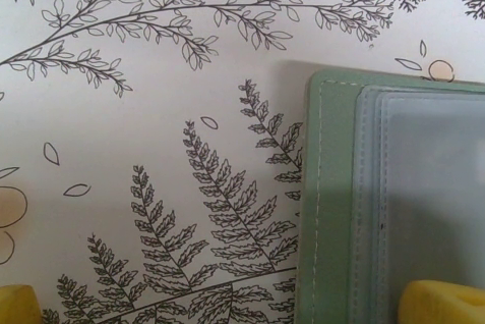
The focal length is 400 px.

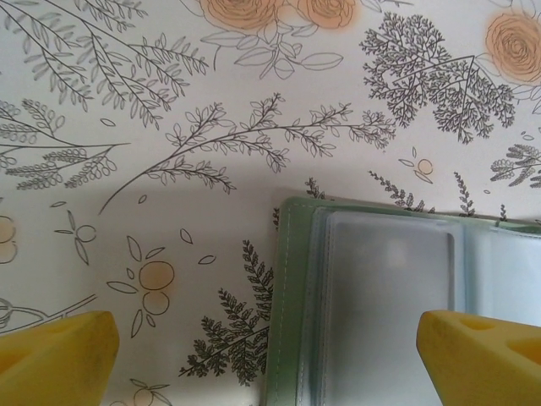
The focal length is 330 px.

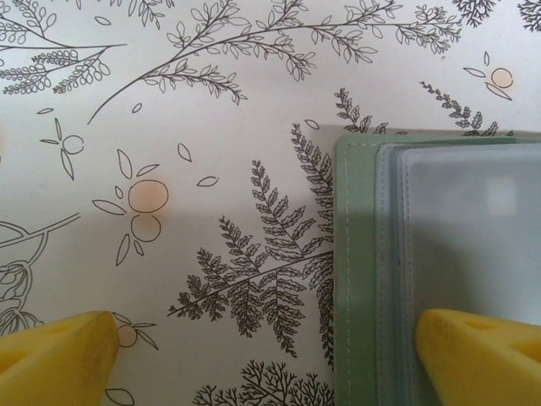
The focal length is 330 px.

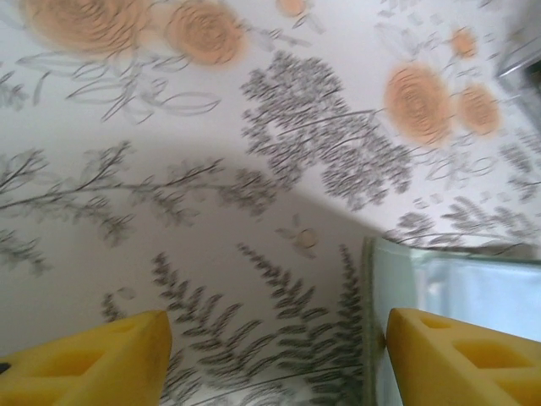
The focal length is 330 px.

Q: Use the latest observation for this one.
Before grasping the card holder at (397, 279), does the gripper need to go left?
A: no
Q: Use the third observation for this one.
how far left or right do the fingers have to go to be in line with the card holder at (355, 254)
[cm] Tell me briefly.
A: Around 2 centimeters right.
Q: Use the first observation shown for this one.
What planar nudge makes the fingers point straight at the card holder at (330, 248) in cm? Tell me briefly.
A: Go 2 centimeters right and 1 centimeter up.
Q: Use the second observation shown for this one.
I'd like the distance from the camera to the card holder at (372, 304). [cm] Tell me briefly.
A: The card holder at (372, 304) sits about 13 centimeters away.
